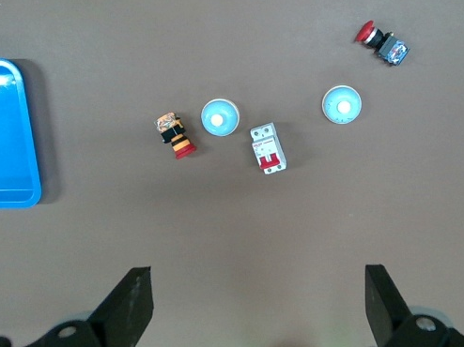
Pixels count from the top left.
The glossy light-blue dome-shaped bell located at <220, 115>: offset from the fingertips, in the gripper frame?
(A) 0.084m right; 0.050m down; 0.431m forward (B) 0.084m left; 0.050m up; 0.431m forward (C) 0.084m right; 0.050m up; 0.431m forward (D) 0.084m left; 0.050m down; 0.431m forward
(B) 0.084m left; 0.050m up; 0.431m forward
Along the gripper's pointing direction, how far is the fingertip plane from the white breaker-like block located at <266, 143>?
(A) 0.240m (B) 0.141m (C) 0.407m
(C) 0.407m
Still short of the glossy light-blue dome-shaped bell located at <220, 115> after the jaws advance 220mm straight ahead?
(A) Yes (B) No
(A) Yes
